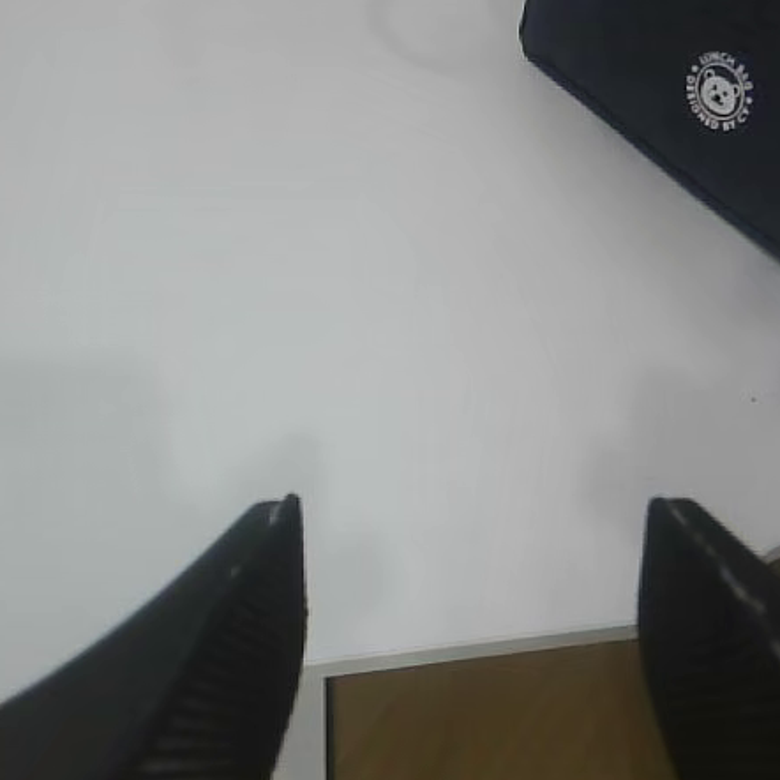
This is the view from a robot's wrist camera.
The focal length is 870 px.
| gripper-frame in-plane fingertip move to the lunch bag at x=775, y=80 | right: 117 mm, then up: 43 mm |
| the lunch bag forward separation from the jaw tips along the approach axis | 246 mm |
